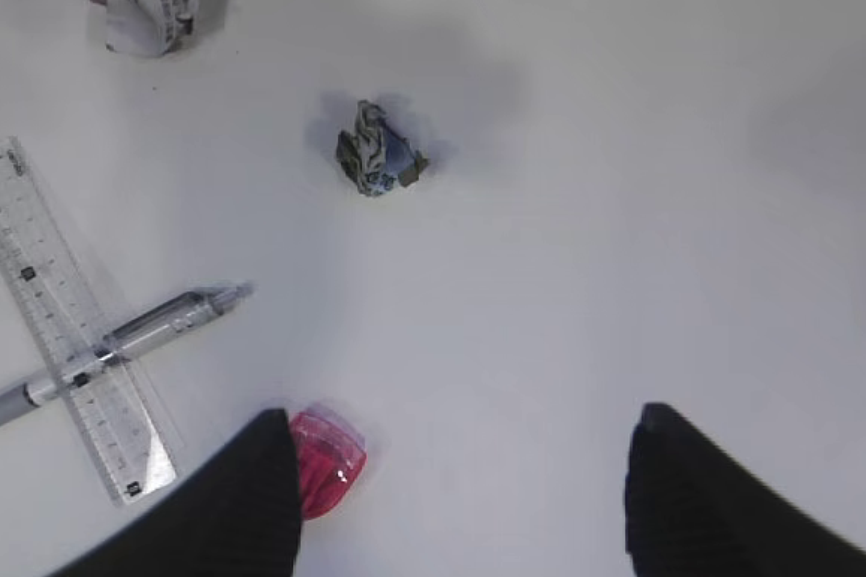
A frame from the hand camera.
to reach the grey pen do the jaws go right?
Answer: No
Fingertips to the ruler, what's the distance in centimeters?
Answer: Approx. 26 cm
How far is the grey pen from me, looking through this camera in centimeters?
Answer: Approx. 31 cm
